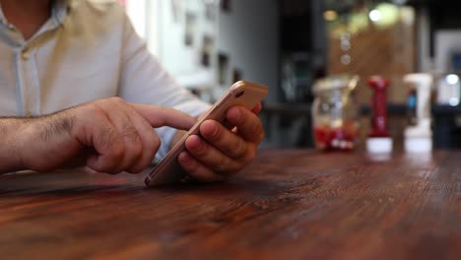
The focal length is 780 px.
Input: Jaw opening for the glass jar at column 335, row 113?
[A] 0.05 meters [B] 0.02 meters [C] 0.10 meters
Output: C
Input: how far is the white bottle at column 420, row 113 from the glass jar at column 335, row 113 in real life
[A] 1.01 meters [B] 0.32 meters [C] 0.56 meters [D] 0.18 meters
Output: D
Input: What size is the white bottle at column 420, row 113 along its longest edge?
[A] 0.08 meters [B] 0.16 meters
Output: B
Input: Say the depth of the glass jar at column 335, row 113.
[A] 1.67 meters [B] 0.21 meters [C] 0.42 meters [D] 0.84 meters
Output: A
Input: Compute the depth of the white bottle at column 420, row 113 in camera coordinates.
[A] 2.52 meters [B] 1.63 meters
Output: B
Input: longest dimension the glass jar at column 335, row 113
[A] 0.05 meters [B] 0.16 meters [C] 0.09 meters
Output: B
